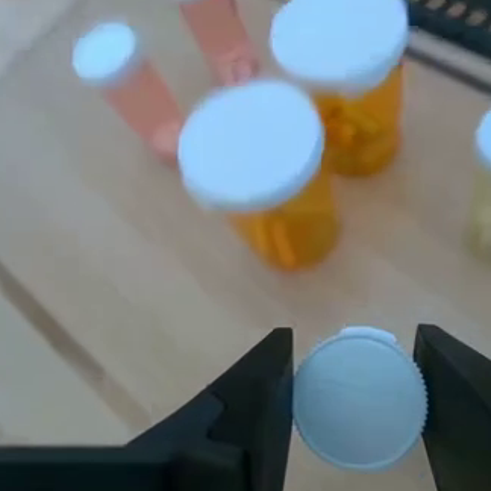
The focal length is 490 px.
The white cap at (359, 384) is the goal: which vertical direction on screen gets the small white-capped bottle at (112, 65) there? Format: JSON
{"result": "down"}
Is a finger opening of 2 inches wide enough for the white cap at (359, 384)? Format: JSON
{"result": true}
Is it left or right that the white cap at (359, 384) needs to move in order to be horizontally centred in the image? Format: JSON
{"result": "left"}
